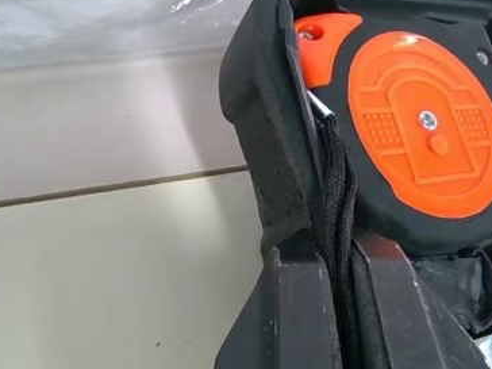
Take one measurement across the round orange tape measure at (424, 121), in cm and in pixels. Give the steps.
True size: about 5.5 cm
Endpoints: (339, 14), (491, 205)
Size in pixels = sqrt((491 - 339)^2 + (205 - 14)^2) = 244 px
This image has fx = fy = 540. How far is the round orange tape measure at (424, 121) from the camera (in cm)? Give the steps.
Distance = focal length * true size / size in pixels = 540 * 5.5 / 244 = 12.2 cm
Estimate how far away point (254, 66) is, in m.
0.108
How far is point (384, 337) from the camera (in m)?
0.064
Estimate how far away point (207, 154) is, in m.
0.150
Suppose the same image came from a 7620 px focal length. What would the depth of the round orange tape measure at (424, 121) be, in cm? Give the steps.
Distance = focal length * true size / size in pixels = 7620 * 5.5 / 244 = 171.8 cm
